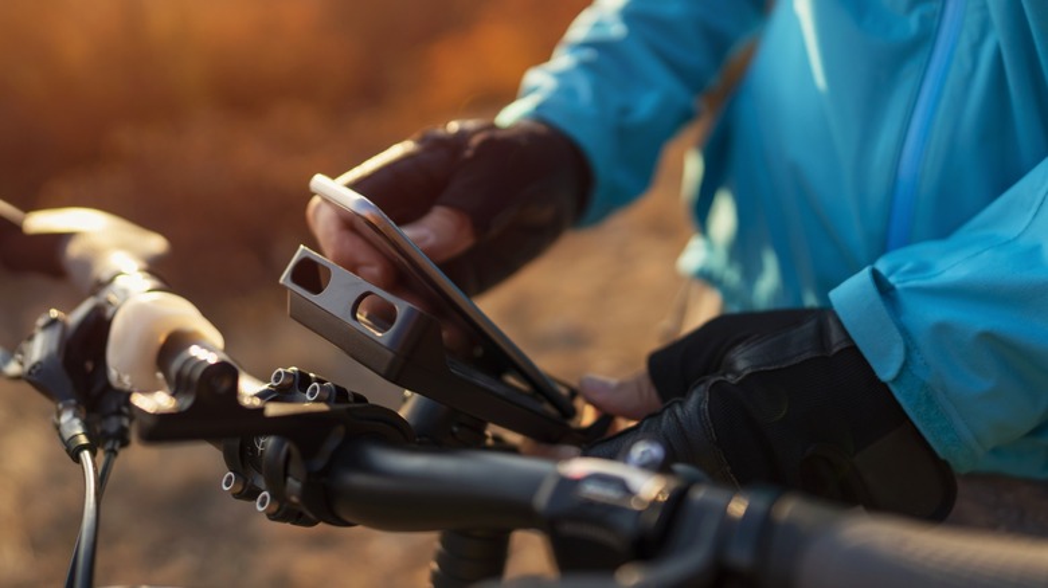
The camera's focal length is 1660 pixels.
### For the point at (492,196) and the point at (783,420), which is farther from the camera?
point at (492,196)

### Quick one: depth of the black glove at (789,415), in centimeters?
65.0

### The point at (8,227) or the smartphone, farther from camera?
point at (8,227)

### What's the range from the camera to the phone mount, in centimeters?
63.7

